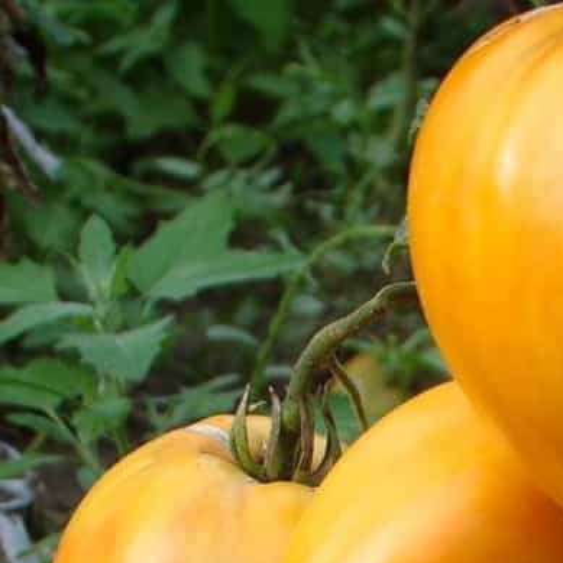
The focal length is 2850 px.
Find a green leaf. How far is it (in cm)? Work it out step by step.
Position in the image: (200, 254)
Endpoints: (129, 265), (295, 255)
Size in pixels = √((295 − 129)² + (265 − 255)²) = 166 px
Actual size ≈ 4.3 cm
Distance = focal length × actual size / size in pixels = 2850 × 4.3 / 166 = 73.8 cm
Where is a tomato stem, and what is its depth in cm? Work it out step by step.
Position in the image: (316, 368)
Endpoints: (275, 476), (392, 282)
Size in pixels = √((392 − 275)² + (476 − 282)²) = 227 px
Actual size ≈ 4.5 cm
Distance = focal length × actual size / size in pixels = 2850 × 4.5 / 227 = 56.5 cm
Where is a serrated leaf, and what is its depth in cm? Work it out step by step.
Position in the image: (222, 272)
Endpoints: (149, 290), (297, 256)
Size in pixels = √((297 − 149)² + (290 − 256)²) = 152 px
Actual size ≈ 3.9 cm
Distance = focal length × actual size / size in pixels = 2850 × 3.9 / 152 = 73.1 cm
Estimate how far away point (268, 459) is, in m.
0.573
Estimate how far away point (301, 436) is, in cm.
57.3
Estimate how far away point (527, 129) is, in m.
0.486
